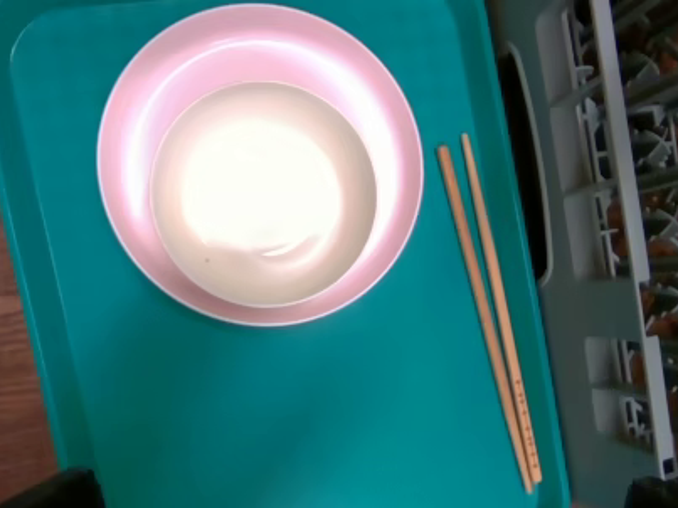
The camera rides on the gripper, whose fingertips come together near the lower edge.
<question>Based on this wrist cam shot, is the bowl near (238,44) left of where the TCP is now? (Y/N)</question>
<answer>Y</answer>
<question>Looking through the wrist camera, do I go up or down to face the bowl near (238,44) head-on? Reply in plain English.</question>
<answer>In the camera picture, the vertical way to aim at the bowl near (238,44) is up.</answer>
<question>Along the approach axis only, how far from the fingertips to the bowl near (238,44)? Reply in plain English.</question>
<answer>The along-axis distance from the fingertips to the bowl near (238,44) works out to 28.6 cm.</answer>
